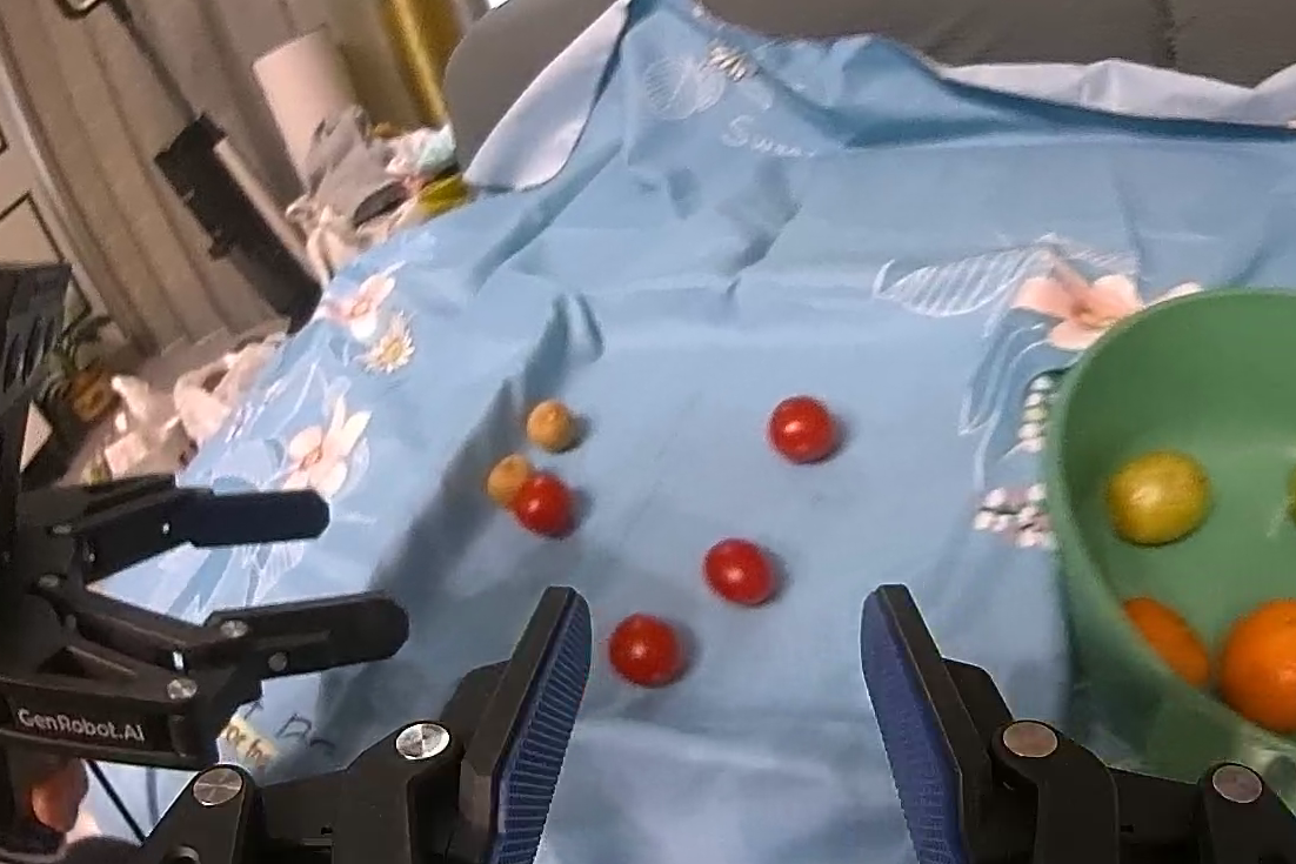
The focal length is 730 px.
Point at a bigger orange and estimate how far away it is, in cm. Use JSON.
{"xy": [1287, 657], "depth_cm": 16.1}
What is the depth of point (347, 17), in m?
1.091
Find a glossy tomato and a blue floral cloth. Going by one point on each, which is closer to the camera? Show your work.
Glossy tomato: at (647, 651), depth ≈ 25.2 cm
Blue floral cloth: at (725, 222), depth ≈ 47.7 cm
Compare the depths: 25.2 < 47.7
Answer: glossy tomato
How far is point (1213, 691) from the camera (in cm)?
19.3
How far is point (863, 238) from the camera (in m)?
0.463
